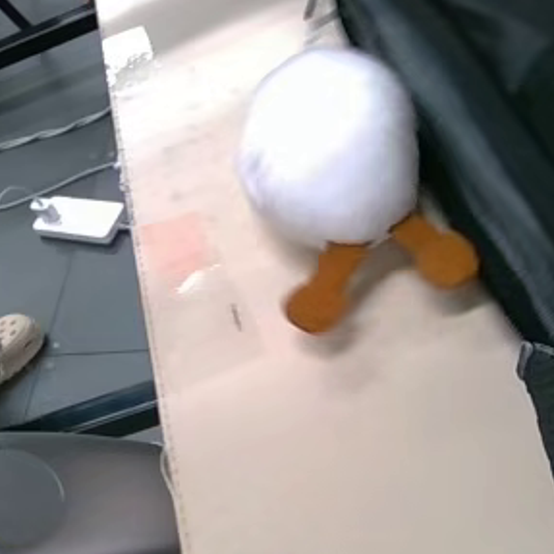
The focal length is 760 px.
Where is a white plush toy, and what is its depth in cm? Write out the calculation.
Pixel: (331, 138)
Endpoints: (259, 210), (415, 156)
Size in the image = sqrt((415 - 259)^2 + (210 - 156)^2) = 165 px
Real size ≈ 5.4 cm
Depth = focal length * real size / size in the image = 760 * 5.4 / 165 = 24.9 cm
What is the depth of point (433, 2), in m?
0.248
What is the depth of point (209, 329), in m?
0.252
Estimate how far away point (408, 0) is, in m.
0.253
